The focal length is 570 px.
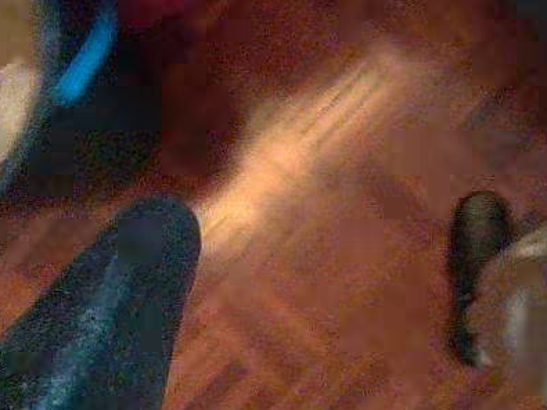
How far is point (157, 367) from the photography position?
8.2 cm

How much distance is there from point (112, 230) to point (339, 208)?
0.554 m

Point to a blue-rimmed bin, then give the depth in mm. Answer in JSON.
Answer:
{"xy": [83, 57], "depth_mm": 419}

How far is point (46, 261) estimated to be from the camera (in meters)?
0.696

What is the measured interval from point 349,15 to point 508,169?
0.247 meters

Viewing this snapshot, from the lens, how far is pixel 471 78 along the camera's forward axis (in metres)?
0.595

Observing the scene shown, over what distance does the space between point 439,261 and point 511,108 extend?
0.613ft

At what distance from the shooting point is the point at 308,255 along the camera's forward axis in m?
0.638

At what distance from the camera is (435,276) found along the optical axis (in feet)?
2.000

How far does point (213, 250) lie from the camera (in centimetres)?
66.2

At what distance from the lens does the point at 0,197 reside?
38.8cm

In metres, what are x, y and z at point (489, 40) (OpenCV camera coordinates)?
(0.237, -0.181, 0.588)

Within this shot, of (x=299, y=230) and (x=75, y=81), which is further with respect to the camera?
(x=299, y=230)

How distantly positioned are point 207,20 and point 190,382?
0.424 metres

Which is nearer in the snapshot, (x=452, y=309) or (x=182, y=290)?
(x=182, y=290)

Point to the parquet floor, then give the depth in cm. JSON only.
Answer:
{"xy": [310, 143], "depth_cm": 63.7}

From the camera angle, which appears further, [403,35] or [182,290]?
[403,35]

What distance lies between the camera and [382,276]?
2.036ft

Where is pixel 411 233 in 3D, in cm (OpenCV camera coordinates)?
(15.5, 3.2, 61.3)
